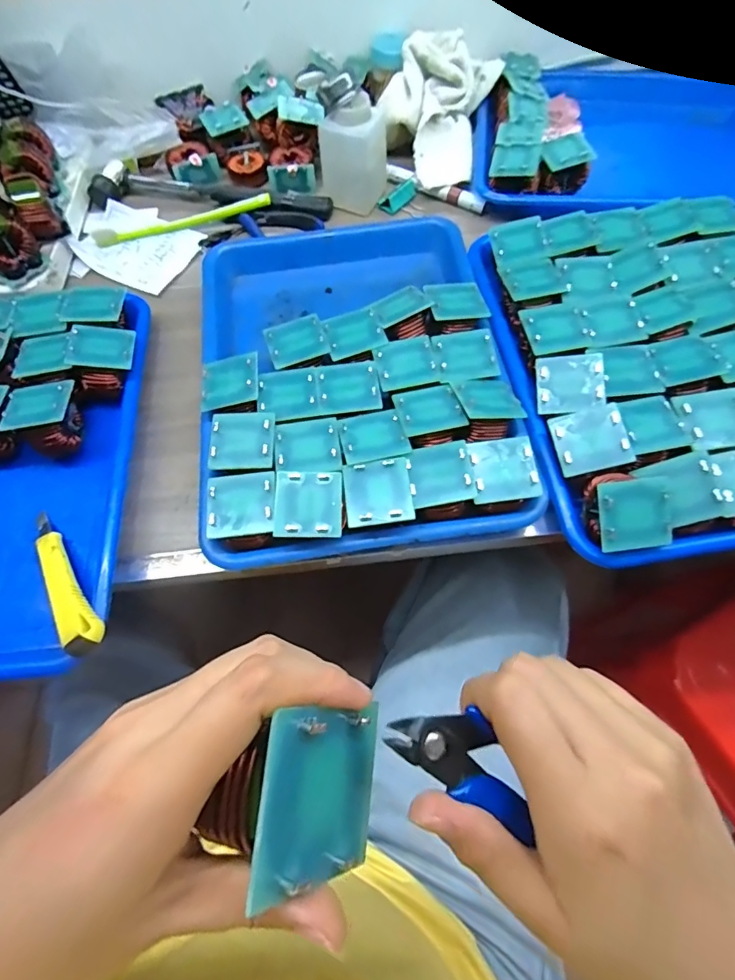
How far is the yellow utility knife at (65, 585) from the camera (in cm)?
33.0
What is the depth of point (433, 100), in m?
0.481
